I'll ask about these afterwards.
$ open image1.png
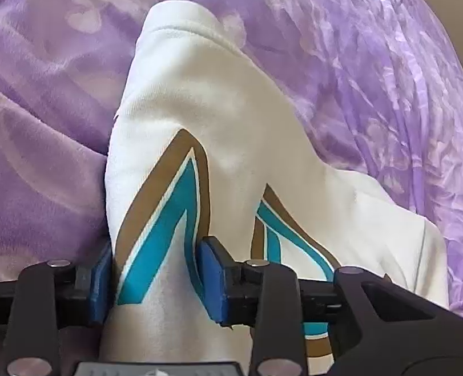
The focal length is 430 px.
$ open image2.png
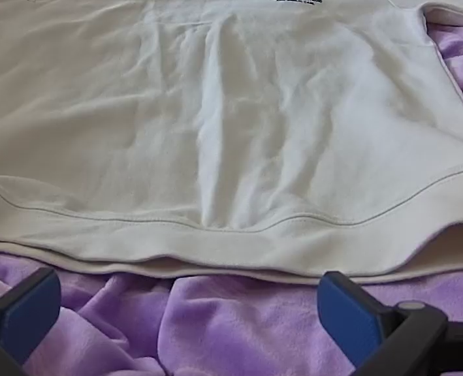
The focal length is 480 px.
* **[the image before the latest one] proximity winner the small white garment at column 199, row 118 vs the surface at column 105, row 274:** The surface at column 105, row 274
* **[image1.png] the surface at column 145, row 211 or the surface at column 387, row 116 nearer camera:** The surface at column 145, row 211
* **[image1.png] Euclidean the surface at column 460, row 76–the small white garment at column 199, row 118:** 1123 mm
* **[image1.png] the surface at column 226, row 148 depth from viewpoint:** 192 mm
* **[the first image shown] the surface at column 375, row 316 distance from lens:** 81 mm
